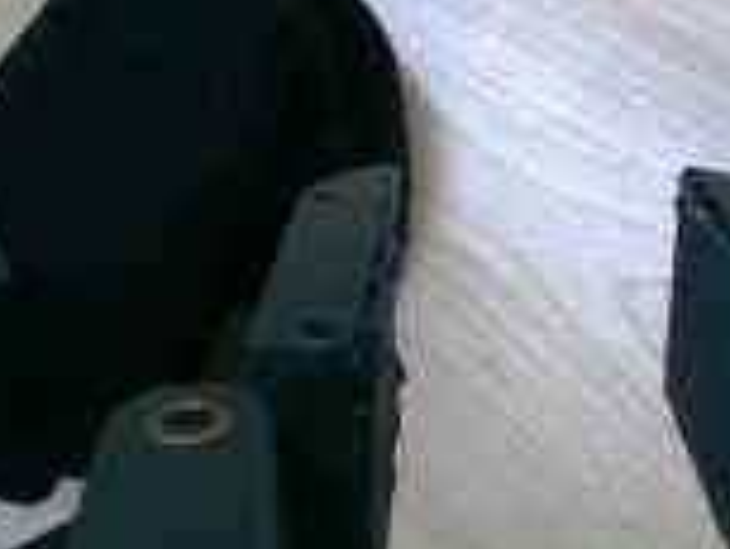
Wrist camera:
how far away is the point at (2, 451) from the camera in this shot
[A] 269 millimeters
[B] 150 millimeters
Answer: [B] 150 millimeters
Find the depth of the point at (679, 537).
[A] 113 millimeters
[B] 333 millimeters
[C] 163 millimeters
[D] 233 millimeters
Answer: [C] 163 millimeters
What depth would a depth sensor at the camera report for the point at (379, 93)?
[A] 384 millimeters
[B] 189 millimeters
Answer: [B] 189 millimeters
In terms of depth, which comes first from the camera: the point at (670, 45) or the point at (107, 374)?
[A] the point at (107, 374)
[B] the point at (670, 45)
Answer: [A] the point at (107, 374)
